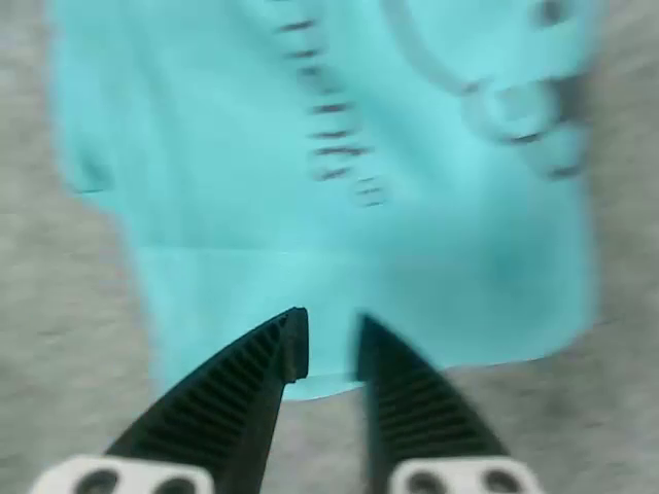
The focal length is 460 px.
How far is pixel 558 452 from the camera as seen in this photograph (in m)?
0.225

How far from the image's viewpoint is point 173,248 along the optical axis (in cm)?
18.1

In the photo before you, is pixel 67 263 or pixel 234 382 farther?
pixel 67 263

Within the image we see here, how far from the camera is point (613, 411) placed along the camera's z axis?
0.222 meters

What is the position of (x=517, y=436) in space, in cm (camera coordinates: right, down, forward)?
(8.4, 9.0, 22.1)

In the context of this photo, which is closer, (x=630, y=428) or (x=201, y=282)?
(x=201, y=282)

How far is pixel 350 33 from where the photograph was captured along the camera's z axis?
16.7 cm

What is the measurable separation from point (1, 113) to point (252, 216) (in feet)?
0.306

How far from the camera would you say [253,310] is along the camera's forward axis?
0.627ft

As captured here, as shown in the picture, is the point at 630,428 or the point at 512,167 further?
the point at 630,428

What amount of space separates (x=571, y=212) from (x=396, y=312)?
0.275ft

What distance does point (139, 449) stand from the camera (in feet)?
0.262

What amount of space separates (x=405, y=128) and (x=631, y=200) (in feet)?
0.337

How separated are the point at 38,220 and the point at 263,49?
104mm

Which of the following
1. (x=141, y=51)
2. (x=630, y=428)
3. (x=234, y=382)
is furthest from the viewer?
(x=630, y=428)

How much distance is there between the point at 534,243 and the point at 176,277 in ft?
0.485

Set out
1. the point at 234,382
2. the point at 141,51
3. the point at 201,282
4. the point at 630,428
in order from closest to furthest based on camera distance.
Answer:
the point at 234,382, the point at 141,51, the point at 201,282, the point at 630,428

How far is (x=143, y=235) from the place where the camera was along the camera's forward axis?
17.9 cm

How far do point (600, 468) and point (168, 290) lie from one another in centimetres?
22.4

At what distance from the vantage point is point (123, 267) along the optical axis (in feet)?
0.595

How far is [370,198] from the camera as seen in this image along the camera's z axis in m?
0.183

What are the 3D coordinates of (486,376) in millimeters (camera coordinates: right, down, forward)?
(66, 58, 211)

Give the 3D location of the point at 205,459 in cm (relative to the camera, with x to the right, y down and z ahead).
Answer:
(-2.3, 3.6, 8.0)
